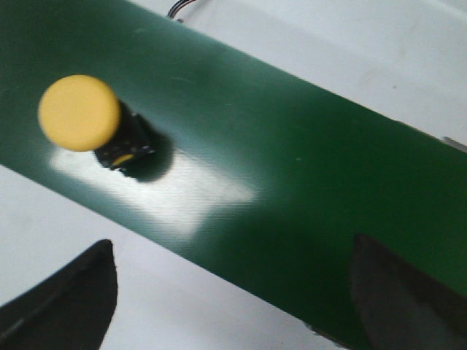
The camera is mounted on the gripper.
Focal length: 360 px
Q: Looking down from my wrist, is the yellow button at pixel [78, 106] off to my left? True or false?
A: True
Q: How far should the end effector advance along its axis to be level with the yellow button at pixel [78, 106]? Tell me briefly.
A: 2.0 inches from the fingertips.
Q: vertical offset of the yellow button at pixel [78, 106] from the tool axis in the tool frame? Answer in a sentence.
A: You need 1.6 inches up.
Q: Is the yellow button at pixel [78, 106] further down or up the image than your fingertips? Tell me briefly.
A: In the image, the yellow button at pixel [78, 106] appears further up.
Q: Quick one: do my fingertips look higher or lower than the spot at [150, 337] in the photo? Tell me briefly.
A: In the photo, the fingertips appear higher than the spot at [150, 337].
